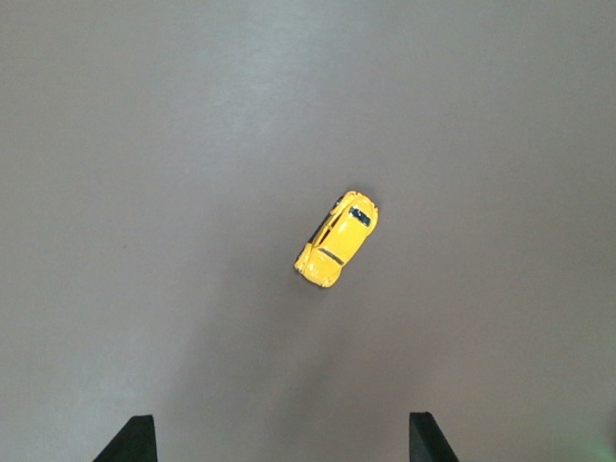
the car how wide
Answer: 4.7 cm.
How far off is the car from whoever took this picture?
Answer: 44.2 cm.
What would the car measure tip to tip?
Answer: 10.8 cm.
